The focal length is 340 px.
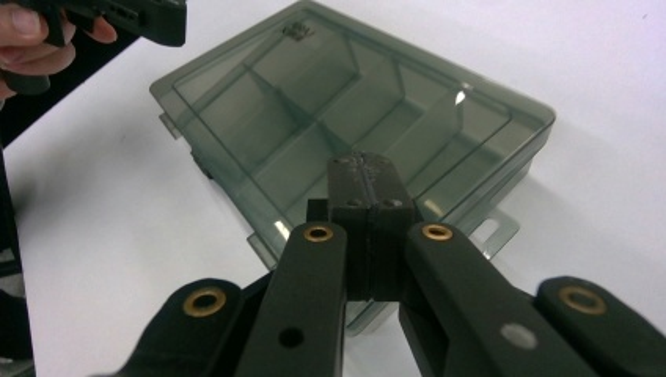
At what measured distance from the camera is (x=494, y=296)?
0.054 m

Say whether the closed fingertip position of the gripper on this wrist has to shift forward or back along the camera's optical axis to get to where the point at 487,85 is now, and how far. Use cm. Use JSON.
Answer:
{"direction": "forward", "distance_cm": 6.1}

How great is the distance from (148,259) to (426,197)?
0.205 meters

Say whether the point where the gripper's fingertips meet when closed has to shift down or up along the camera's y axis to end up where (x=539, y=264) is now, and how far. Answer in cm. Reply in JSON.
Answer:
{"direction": "down", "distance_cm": 3.1}

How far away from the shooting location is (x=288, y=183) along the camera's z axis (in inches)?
8.34

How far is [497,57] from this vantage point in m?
0.230

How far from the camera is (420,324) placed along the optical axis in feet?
0.235

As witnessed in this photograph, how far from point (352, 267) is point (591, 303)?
0.149 feet

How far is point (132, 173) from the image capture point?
30.2cm

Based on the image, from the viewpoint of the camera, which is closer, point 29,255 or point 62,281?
point 62,281

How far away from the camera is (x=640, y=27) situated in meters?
0.205

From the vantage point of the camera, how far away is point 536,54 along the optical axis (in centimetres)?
22.1

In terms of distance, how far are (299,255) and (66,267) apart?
0.981 ft

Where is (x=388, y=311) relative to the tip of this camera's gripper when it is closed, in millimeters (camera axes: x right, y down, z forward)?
(20, 56, 60)

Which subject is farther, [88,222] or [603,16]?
[88,222]

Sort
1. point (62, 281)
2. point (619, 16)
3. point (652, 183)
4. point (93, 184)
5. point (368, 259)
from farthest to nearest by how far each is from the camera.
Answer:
point (93, 184) > point (62, 281) > point (619, 16) > point (652, 183) > point (368, 259)

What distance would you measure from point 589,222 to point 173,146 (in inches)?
11.92

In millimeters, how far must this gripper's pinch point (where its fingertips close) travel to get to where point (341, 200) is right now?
30

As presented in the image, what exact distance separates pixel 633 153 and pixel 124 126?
40.4cm

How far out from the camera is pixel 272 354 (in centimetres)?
4.5

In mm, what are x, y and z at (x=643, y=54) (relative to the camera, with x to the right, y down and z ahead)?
(180, -78, 197)

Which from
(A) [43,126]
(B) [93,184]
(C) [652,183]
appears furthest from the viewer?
(A) [43,126]

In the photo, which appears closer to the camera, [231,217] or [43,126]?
[231,217]

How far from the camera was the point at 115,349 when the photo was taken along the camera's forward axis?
22.2cm

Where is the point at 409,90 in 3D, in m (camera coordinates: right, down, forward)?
(0.051, -0.065, 0.226)

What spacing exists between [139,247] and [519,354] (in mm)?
275

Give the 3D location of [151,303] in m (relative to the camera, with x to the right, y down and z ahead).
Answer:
(-0.122, 0.078, 0.230)
